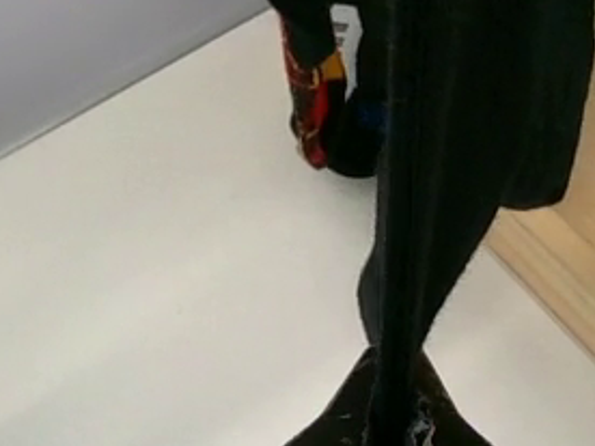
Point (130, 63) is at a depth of 63.8 cm.
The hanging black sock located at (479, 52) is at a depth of 10.3 cm.
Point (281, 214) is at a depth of 47.2 cm.
